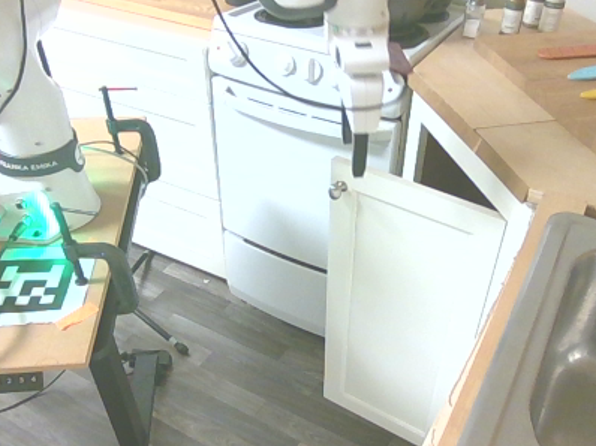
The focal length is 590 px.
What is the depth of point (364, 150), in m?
0.865
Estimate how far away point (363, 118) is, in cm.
78.3
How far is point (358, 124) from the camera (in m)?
0.787
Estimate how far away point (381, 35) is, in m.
0.779
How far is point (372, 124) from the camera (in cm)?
78.9
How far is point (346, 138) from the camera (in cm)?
96.0
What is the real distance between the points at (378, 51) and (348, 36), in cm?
4.4
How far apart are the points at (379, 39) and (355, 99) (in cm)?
8.9
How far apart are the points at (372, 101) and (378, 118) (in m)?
0.027
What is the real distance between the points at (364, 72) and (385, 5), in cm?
9.4
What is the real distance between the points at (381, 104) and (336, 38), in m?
0.107
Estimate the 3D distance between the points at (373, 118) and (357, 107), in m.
0.029
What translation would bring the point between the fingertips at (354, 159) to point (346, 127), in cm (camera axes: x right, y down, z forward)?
-1.2, -5.2, 0.9
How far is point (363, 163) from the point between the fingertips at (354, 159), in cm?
5.6
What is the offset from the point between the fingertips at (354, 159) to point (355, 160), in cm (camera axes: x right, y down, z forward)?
0.1, 0.9, -5.9
